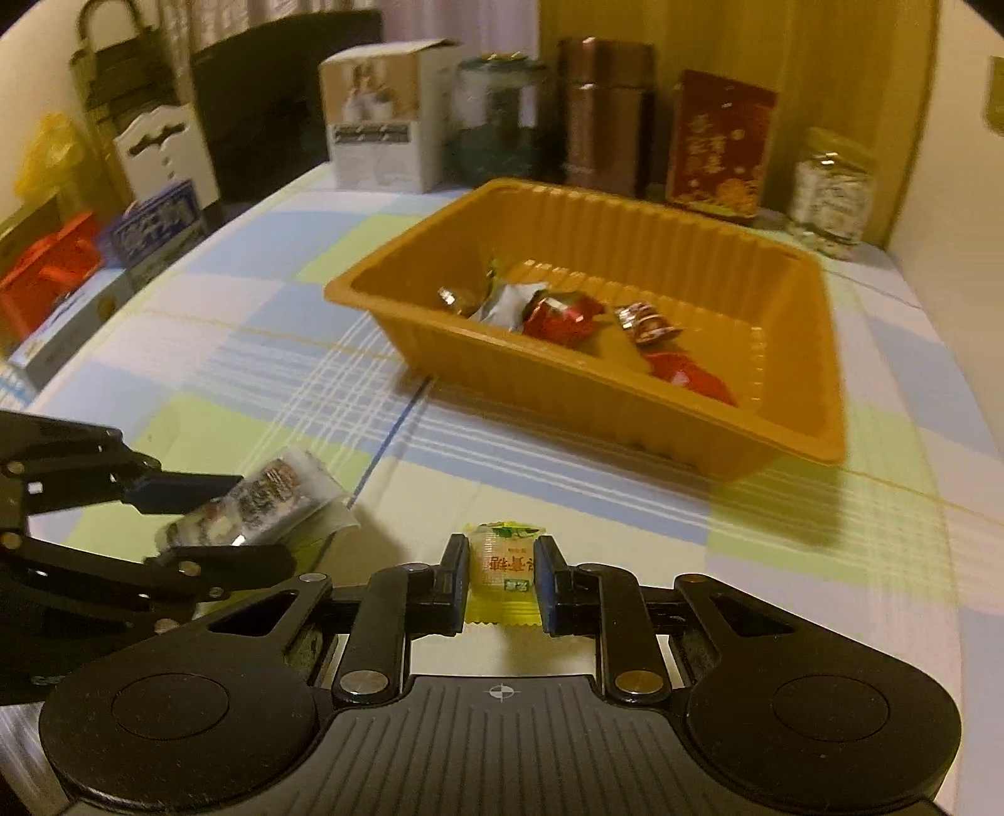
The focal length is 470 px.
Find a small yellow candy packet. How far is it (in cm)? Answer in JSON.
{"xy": [502, 569], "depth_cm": 12.6}
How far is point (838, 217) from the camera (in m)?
0.37
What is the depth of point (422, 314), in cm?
21.3
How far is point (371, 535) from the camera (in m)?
0.21
